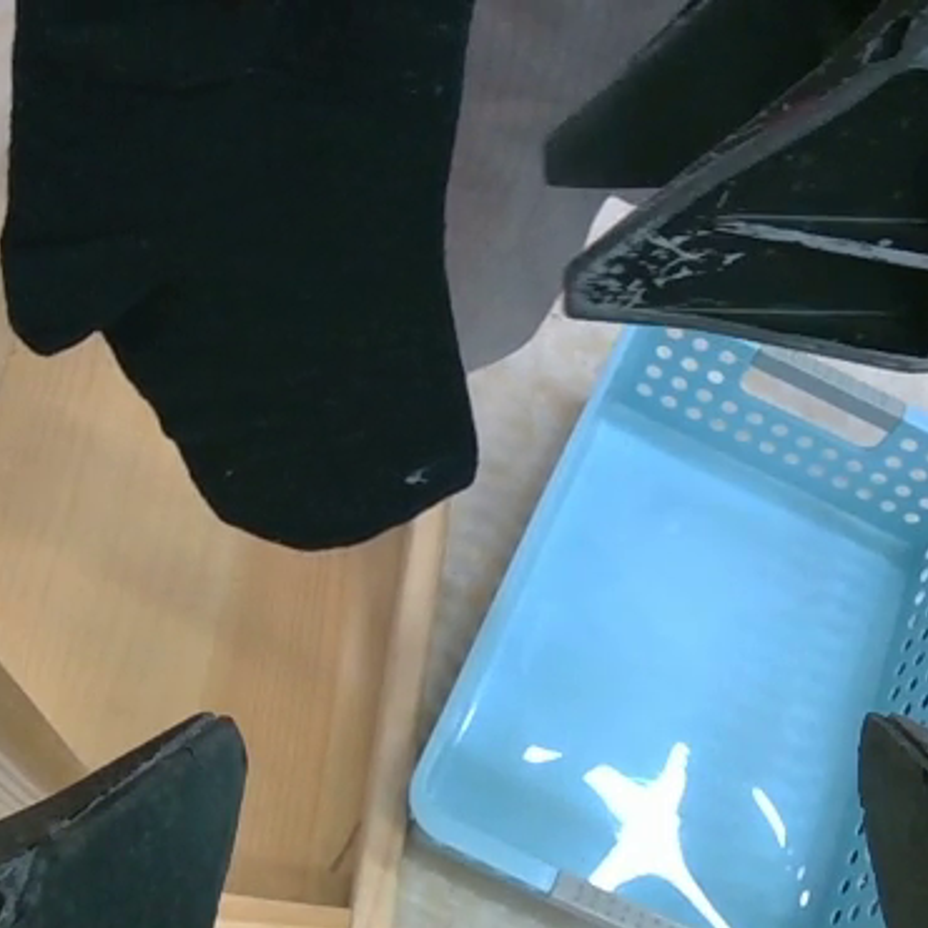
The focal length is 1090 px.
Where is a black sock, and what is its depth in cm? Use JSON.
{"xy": [226, 124], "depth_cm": 20.7}
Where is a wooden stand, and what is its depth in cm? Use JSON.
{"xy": [94, 615], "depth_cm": 48.9}
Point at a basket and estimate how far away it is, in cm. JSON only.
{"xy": [743, 595], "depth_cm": 57.1}
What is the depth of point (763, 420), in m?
0.572
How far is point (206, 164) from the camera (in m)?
0.214
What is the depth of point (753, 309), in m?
0.229
